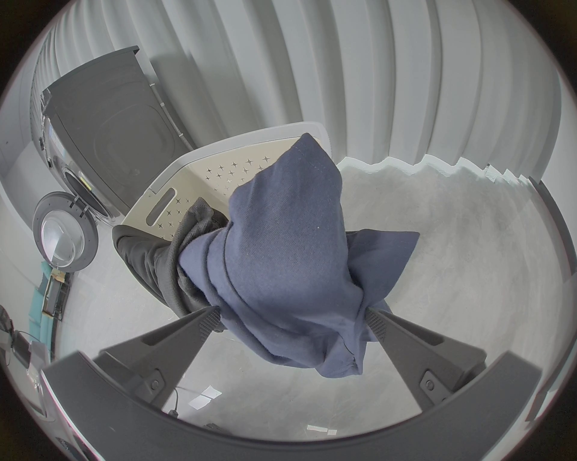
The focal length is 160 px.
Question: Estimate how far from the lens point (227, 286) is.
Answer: 8.2 centimeters

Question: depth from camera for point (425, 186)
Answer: 52.3 centimeters

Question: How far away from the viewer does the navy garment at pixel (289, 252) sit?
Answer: 7.9 centimeters

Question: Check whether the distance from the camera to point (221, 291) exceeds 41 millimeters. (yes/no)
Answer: yes

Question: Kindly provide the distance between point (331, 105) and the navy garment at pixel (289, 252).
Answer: 65.7 centimeters

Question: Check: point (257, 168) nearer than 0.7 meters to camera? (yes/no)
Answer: yes

